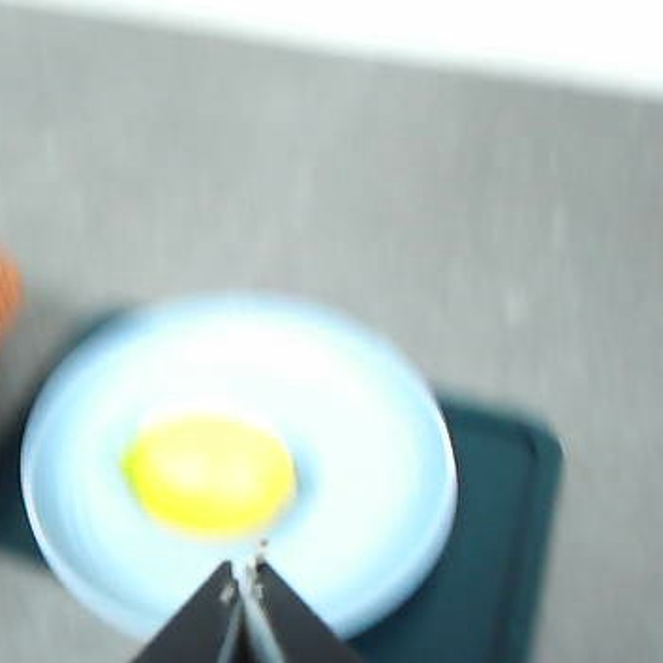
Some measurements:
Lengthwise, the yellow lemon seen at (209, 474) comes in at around 71 mm.
